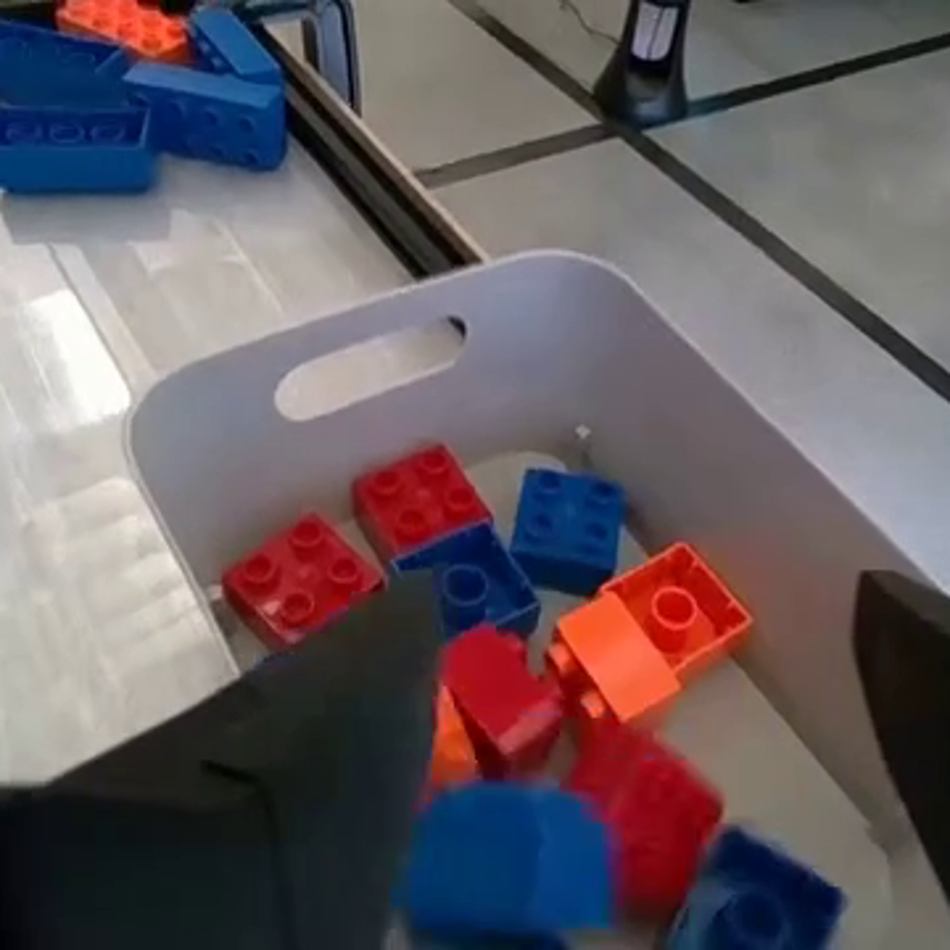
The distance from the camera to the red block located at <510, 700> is 209 millimetres.
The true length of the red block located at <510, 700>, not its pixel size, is 38 millimetres.
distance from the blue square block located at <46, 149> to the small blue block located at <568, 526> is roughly 272 millimetres
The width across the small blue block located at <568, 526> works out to 30 millimetres.
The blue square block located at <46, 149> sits 344 millimetres from the camera.
